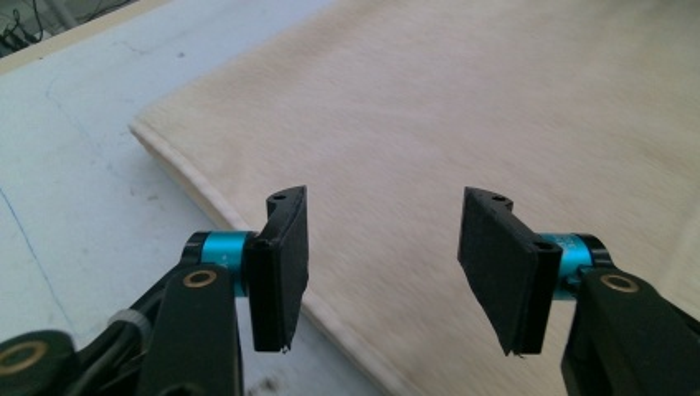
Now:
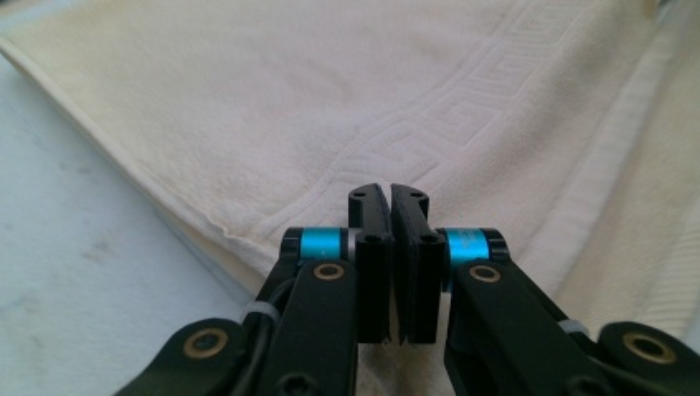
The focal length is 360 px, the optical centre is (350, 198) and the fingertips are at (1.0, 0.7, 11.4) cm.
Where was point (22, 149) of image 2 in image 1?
[94, 172]
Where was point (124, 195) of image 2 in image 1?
[193, 225]
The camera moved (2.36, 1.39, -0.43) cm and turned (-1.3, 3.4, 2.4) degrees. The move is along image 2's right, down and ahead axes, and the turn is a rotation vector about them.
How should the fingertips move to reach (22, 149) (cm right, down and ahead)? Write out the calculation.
Same point in image 1: (94, 172)
Lens distortion: small
Corrected for the turn = (94, 172) rotated by (1.3, -3.4, -2.4) degrees = (59, 174)
Parallax in x = 59 − 22 = 37 px
Pixels from centre = 59 − 350 = -291 px
Depth = (focal length × move right − pixels from centre × move ahead) / parallax = (360 × 2.36 − (-291) × (-0.43)) / 37 = (849.6 − 125.13) / 37 = 724.47 / 37 = 19.6 cm
Right of the camera ≈ -18.1 cm
Down from the camera ≈ -2.7 cm
From the fingertips = (right, down, depth) − fingertips = (-18.1, -2.7, 19.6) − (1.0, 0.7, 11.4) = (-19.1, -3.4, 8.2) cm
Between the fingers? no
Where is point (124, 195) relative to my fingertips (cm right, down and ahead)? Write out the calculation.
Same point in image 1: (193, 225)
Lens distortion: small
Corrected for the turn = (193, 225) rotated by (1.3, -3.4, -2.4) degrees = (168, 225)
Parallax in x = 168 − 124 = 44 px
Pixels from centre = 168 − 350 = -182 px
Depth = (focal length × move right − pixels from centre × move ahead) / parallax = (360 × 2.36 − (-182) × (-0.43)) / 44 = (849.6 − 78.26) / 44 = 771.34 / 44 = 17.5 cm
Right of the camera = (x − centre x) × depth / focal length = (124 − 350) × 17.5 / 360 = -11.0 cm
Down from the camera = (y − centre y) × depth / focal length = (195 − 198) × 17.5 / 360 = -0.1 cm
From the fingertips = (right, down, depth) − fingertips = (-11.0, -0.1, 17.5) − (1.0, 0.7, 11.4) = (-12.0, -0.8, 6.1) cm
Between the fingers? no
